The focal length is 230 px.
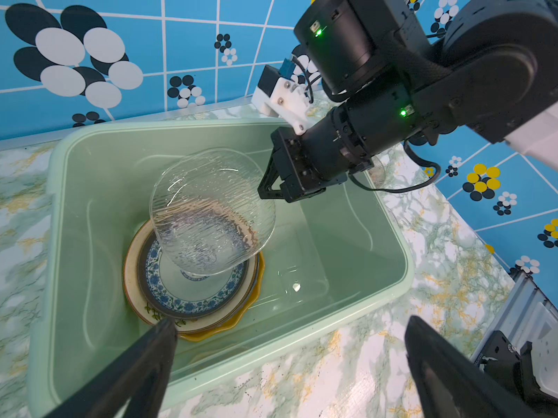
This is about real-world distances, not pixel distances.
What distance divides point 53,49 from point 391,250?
1.918 feet

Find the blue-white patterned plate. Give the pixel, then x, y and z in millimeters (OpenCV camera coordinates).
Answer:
(194, 290), at (-124, 112, 357)

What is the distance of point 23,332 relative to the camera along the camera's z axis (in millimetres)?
319

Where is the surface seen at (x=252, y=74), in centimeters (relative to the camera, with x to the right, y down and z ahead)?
(-6.8, -33.4, 60.4)

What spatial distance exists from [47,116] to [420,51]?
59.9 centimetres

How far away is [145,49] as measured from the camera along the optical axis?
1.422 feet

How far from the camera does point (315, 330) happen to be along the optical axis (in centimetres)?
22.7

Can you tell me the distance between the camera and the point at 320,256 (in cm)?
46.7

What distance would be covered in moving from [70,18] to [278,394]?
0.615 m

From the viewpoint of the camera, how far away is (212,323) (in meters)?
0.332

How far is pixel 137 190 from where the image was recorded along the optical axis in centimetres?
33.6

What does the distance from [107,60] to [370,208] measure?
1.678 feet

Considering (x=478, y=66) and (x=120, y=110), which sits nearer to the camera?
(x=478, y=66)

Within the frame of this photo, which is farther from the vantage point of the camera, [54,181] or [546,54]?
[54,181]

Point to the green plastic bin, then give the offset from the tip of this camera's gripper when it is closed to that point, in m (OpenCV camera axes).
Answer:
[114, 170], offset (-0.202, -0.090, 0.191)

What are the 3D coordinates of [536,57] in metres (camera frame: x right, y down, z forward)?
(0.134, -0.074, 0.112)

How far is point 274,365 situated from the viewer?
376 millimetres

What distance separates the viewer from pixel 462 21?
0.138 meters

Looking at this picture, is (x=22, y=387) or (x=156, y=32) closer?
(x=22, y=387)
